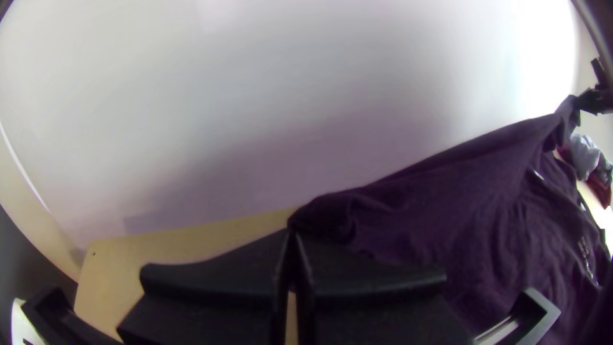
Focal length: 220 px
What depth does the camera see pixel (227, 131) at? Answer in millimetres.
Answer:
283 millimetres
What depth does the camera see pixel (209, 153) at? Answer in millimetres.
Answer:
299 millimetres
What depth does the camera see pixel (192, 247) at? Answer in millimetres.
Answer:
214 millimetres
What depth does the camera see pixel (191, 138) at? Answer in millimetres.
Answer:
279 millimetres
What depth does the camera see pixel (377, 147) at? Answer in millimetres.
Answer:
346 millimetres
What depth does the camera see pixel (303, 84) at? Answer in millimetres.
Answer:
260 millimetres
